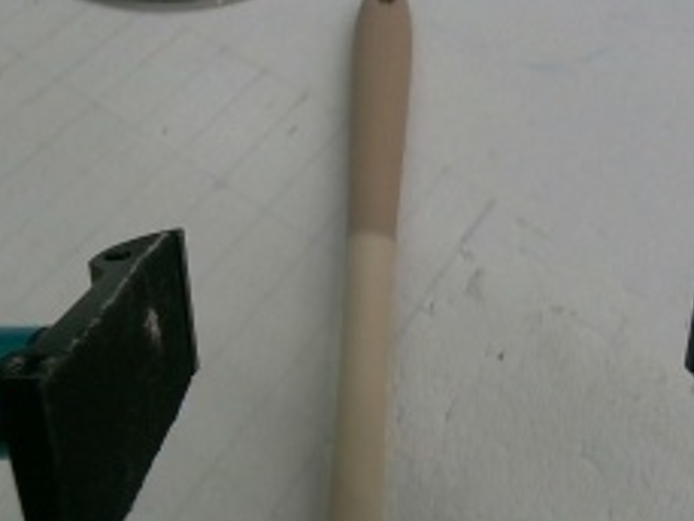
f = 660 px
<question>The point at (650,368) vs the point at (434,37): is the first one nearer the camera?</question>
<answer>yes</answer>
<question>Is it the case that the point at (683,295) lies farther from the camera than the point at (650,83)?</question>
<answer>no</answer>
<question>Estimate how far the point at (683,295) lies from the point at (231,280) in the physical scene. Use meters. Digits only.</question>
<answer>0.140</answer>
<question>what is distance of the point at (156,177) to the camera
Use meters. Digits only.</question>
<answer>0.221</answer>
<question>i need the depth for the point at (495,243)
Use meters. Digits only.</question>
<answer>0.209</answer>
<question>What's the distance from my viewpoint to the point at (231,280) (meters)? Digits only.</question>
<answer>0.203</answer>
